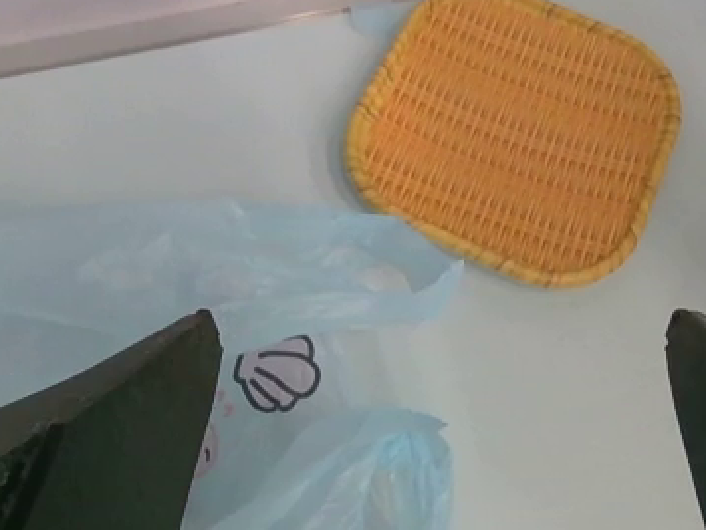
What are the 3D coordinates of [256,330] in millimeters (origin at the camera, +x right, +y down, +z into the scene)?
(-43, 30, 365)

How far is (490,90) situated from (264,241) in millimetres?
209

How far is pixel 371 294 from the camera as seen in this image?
1.189 feet

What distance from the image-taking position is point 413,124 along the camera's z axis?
497 millimetres

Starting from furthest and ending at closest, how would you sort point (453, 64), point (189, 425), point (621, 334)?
1. point (453, 64)
2. point (621, 334)
3. point (189, 425)

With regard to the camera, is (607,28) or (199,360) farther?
(607,28)

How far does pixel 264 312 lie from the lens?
0.36 metres

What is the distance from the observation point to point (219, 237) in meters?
0.40

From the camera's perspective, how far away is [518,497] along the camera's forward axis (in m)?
0.44

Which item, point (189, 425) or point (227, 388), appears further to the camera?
point (227, 388)

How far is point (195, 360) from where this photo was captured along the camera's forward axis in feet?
0.46

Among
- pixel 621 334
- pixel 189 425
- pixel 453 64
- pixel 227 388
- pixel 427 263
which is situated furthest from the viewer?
pixel 453 64

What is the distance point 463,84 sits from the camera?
20.00 inches

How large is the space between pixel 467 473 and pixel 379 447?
14.1 centimetres

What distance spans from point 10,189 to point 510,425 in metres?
0.34

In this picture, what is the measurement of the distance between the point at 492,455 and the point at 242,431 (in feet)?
0.47

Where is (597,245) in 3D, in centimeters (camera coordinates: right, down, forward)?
(15.0, -1.2, 46.1)

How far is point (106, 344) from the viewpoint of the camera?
0.47 meters

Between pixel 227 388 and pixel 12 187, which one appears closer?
pixel 227 388

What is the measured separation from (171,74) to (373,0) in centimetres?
15.0

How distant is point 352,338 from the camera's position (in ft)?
1.54

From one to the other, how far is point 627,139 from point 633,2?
13.1 cm

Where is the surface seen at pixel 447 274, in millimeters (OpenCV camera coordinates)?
(45, 5, 364)
